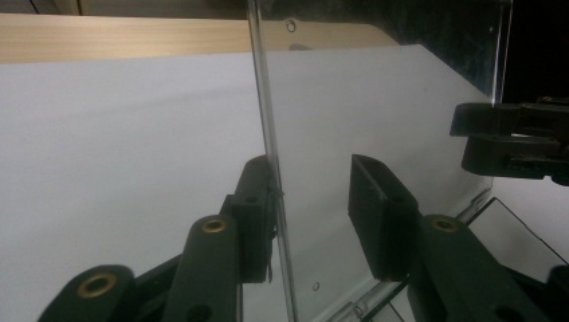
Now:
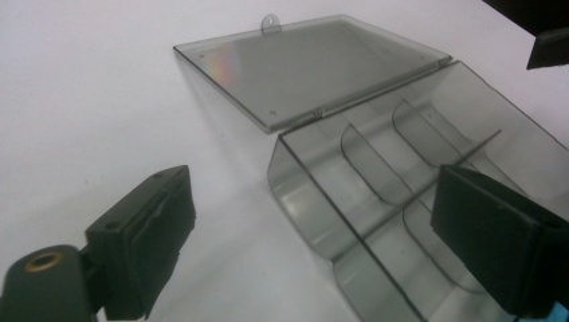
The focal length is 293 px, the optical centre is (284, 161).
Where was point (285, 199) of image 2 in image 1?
out of view
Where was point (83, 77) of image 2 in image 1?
[49, 219]
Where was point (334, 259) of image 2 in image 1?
out of view
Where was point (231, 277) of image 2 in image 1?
out of view
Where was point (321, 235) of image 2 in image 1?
out of view
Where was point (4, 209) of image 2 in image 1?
out of view
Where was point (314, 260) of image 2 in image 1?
out of view
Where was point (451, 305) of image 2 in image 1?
out of view
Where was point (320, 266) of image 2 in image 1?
out of view
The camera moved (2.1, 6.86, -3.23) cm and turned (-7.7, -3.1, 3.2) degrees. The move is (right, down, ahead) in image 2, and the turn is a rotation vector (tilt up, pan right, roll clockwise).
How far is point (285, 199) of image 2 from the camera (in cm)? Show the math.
Match in image 1: out of view, so can't triangulate
Depth: about 16.2 cm
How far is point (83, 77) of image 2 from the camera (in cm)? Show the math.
Match in image 1: (49, 219)
Lens distortion: small
Corrected for the turn = (49, 219) rotated by (7.7, 3.1, -3.2) degrees = (80, 189)
Disparity in y = 189 - 77 = 112 px
Pixels from centre = 189 - 161 = 28 px
Depth = (focal length * move down - pixels from centre * move ahead) / disparity = (293 * 6.86 - 28 * (-3.23)) / 112 = (2009.98 - (-90.44)) / 112 = 2100.42 / 112 = 18.8 cm
